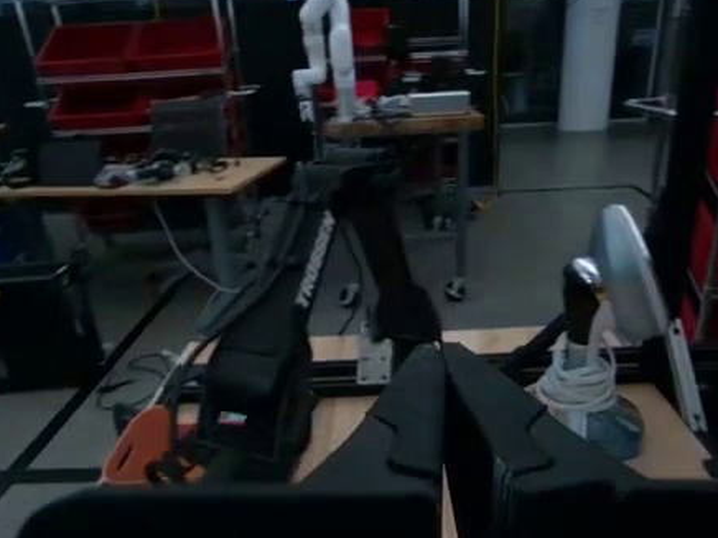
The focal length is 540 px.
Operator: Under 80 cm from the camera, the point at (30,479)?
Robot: no
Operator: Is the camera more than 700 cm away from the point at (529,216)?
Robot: no
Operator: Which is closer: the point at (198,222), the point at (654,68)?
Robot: The point at (198,222), it seems.
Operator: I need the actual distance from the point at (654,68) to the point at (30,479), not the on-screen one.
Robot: Roughly 555 cm in a straight line.
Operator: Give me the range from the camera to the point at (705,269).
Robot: Approximately 141 cm.
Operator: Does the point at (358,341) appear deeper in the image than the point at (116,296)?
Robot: no
